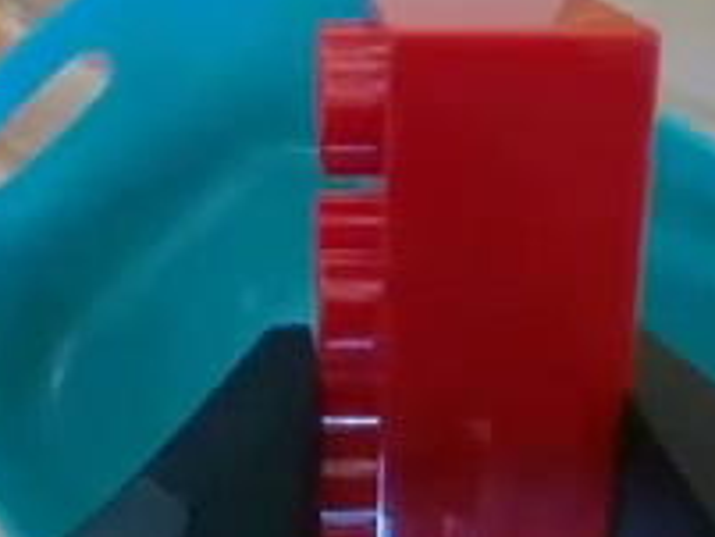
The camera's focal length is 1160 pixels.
What's the depth to pixel (x=485, y=389)? In mm, please.
approximately 90 mm

Determine whether the raised red block at (x=478, y=353) is positioned at a distance of less than 50 mm from the camera. Write 1 for yes and 0 for no.
0

Looking at this photo, what's the depth of pixel (x=112, y=328)? In mm, please.
approximately 315 mm

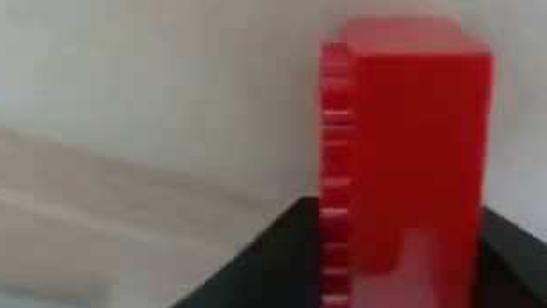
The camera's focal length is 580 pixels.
What's the depth to the red block at (x=403, y=202)? In mm, please.
approximately 85 mm

Determine whether pixel (x=293, y=77) is positioned at a distance of less than 200 mm from the camera. Write 1 for yes and 0 for no.
1

Looking at this photo, what's the depth of pixel (x=259, y=207)? In mm, please.
approximately 123 mm

